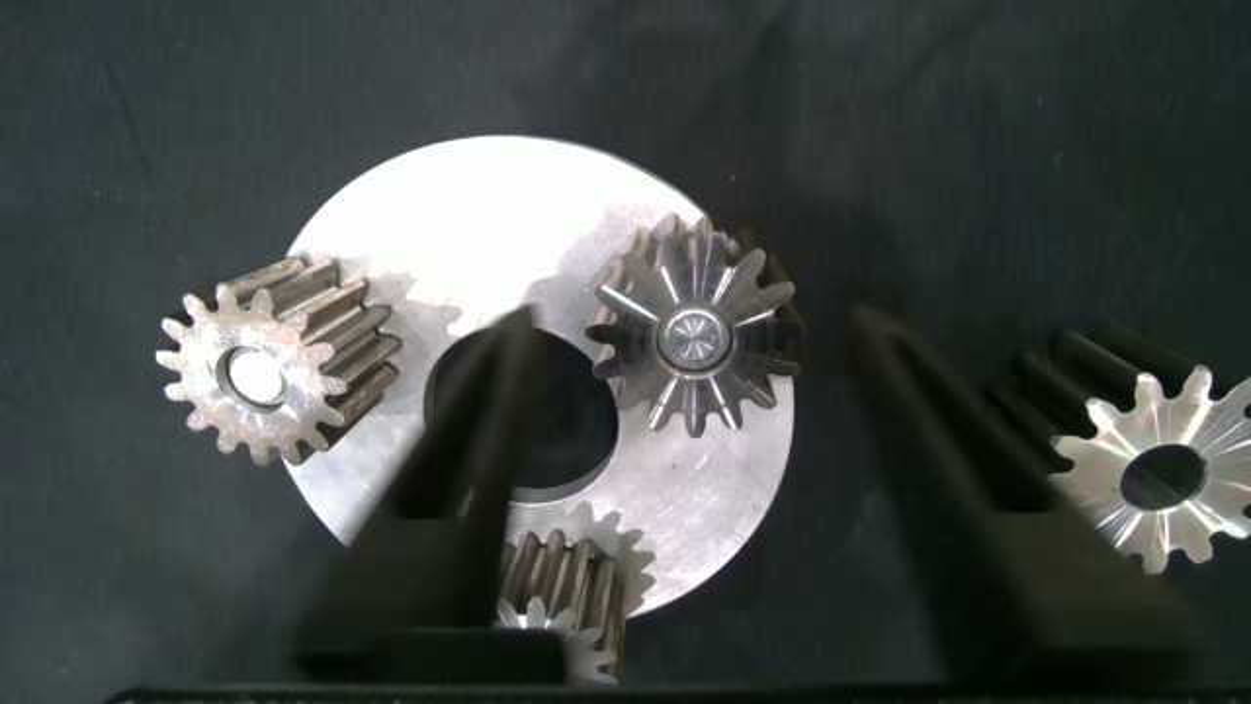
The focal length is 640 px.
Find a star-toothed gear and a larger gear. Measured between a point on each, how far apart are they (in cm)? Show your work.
Star-toothed gear: pixel (280, 354), depth ≈ 13.1 cm
Larger gear: pixel (1193, 427), depth ≈ 12.3 cm
Difference in the image plane ≈ 18.3 cm
Depth difference = 13.1 − 12.3 = 0.8 cm
Distance = √(difference in the image plane² + depth difference²) = √(18.3² + 0.8²) = 18.3 cm
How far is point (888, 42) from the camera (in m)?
0.131
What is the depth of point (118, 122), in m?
0.149
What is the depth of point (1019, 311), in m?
0.148
